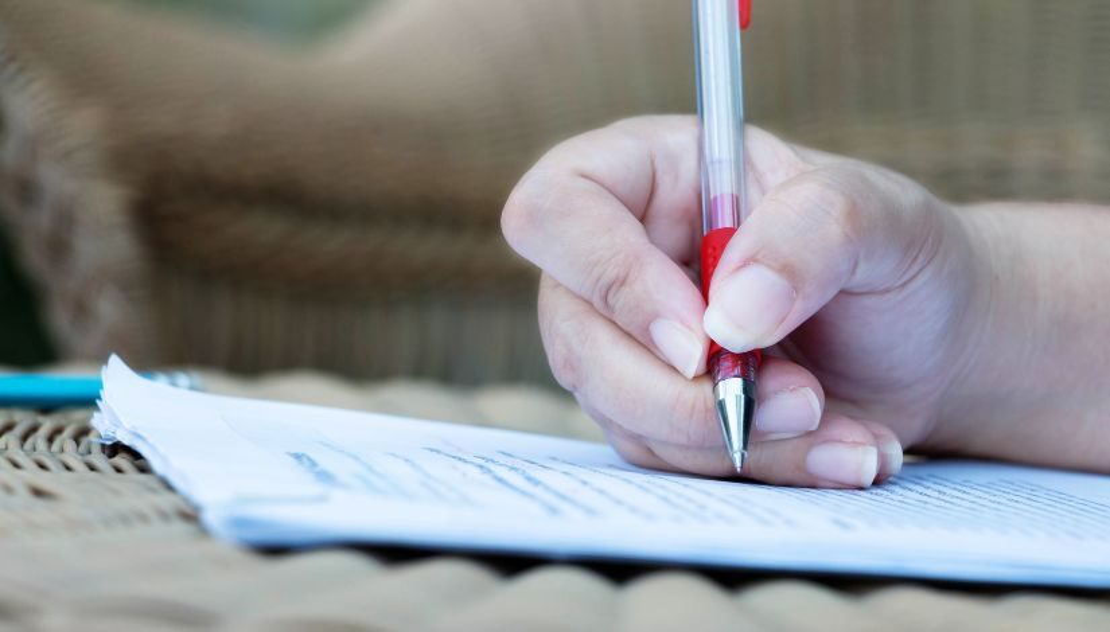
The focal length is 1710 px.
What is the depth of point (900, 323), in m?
0.435
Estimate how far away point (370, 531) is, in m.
0.306
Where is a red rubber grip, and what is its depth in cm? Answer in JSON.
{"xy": [707, 279], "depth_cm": 41.3}
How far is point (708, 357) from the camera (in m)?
0.396
